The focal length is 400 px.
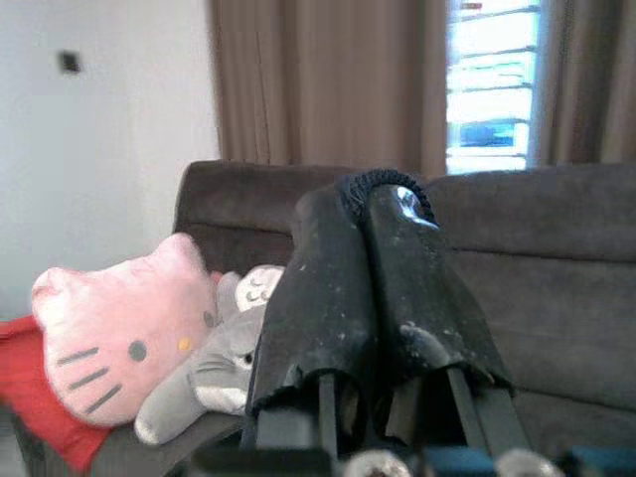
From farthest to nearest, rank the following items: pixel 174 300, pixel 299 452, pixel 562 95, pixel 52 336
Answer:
1. pixel 562 95
2. pixel 174 300
3. pixel 52 336
4. pixel 299 452

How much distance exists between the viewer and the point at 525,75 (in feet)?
3.899

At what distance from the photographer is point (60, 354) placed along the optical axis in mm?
775

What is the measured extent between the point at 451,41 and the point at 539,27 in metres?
0.229

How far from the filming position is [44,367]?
2.545 ft

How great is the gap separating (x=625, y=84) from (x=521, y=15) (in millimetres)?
351

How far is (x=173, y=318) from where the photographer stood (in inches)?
35.61

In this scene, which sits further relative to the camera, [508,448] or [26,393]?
[26,393]

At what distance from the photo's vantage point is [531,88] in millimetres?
1189

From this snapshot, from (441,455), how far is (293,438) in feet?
0.079

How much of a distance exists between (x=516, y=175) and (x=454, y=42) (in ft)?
1.553

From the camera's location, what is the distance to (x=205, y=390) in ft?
2.654

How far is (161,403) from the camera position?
2.617 feet

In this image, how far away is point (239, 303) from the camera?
961mm

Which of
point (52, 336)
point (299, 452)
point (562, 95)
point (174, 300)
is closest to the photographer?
point (299, 452)

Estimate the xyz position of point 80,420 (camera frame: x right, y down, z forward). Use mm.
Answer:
(-482, 385, 815)

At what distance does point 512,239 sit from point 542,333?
0.220 m

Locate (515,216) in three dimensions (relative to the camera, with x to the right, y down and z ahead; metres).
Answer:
(0.475, -0.039, 0.960)

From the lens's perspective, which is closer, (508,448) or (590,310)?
(508,448)

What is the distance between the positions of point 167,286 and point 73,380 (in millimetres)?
263

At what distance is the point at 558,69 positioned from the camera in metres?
1.094

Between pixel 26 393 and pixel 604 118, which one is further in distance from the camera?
pixel 604 118

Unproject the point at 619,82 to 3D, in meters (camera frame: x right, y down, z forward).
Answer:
(0.761, -0.376, 1.008)
